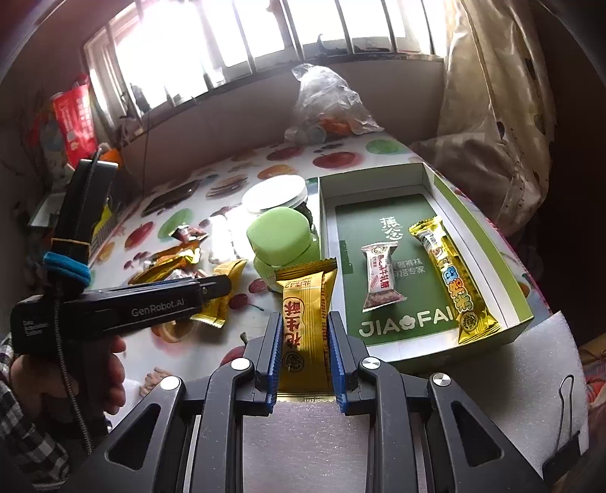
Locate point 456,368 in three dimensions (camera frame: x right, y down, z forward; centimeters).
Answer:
(10.6, 7.6, 12.1)

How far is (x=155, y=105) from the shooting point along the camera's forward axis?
1.735 ft

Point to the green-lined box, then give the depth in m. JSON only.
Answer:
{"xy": [489, 243], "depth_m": 0.147}

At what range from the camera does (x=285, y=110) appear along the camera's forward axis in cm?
55.9

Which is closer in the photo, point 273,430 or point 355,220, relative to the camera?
point 273,430

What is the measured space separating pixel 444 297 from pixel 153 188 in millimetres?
828

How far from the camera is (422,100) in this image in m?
0.52

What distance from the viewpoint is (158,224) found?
16.27 inches

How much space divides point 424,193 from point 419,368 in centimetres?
22.5

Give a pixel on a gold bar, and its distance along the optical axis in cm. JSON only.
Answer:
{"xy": [453, 281], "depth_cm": 14.7}

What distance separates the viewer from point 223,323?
201 mm

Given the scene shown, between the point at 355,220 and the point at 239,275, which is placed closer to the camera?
the point at 239,275

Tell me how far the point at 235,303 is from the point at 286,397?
138 millimetres

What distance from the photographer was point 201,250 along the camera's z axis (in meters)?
0.30

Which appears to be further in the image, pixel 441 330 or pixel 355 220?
pixel 355 220

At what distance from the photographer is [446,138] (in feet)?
1.59

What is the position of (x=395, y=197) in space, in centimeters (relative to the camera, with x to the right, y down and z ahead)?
(12.1, -7.9, 27.6)

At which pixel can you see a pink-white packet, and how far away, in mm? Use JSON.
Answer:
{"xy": [381, 279], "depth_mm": 173}

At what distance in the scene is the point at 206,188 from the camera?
0.47 m

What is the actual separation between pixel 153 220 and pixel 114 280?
173mm
